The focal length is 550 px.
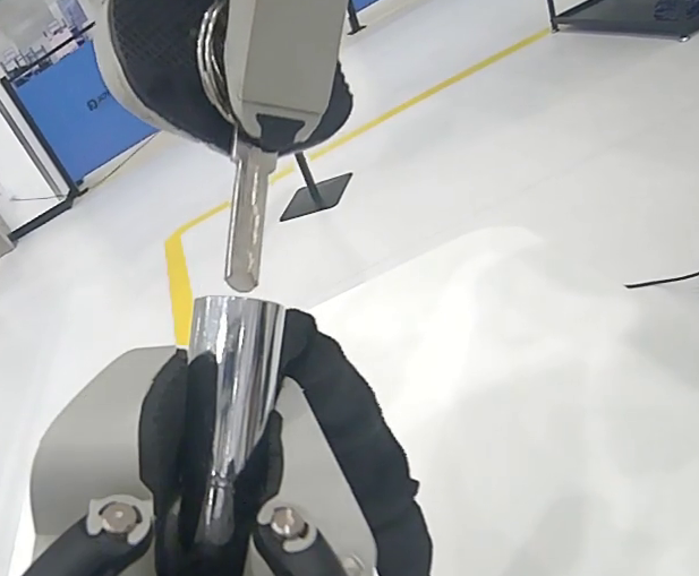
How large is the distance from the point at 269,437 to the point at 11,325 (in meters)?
3.39

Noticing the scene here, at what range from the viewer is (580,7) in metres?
3.18

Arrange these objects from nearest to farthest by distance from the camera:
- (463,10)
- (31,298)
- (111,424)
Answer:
1. (111,424)
2. (31,298)
3. (463,10)

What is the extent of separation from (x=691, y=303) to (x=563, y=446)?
115.3 centimetres

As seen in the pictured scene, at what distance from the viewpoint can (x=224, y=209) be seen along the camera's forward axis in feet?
9.70

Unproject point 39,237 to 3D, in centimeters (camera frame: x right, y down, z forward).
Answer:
(-262.3, -52.2, 436.3)

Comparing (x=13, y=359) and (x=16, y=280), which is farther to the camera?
(x=16, y=280)

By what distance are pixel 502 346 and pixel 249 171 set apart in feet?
1.33

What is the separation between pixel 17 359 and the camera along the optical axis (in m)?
2.43

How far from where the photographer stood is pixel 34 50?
4726mm

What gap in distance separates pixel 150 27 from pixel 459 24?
13.765ft

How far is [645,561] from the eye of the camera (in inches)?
12.62

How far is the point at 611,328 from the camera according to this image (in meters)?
0.48

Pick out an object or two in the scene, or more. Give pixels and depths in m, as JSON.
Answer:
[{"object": "lock", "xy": [233, 398], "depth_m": 0.104}, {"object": "key", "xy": [247, 223], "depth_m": 0.129}]

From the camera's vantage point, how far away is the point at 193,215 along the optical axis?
310.8 centimetres

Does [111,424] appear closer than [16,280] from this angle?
Yes

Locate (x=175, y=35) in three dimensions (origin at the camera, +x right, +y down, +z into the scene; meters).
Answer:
(-0.037, -0.055, 0.121)

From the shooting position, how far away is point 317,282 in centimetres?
204.2
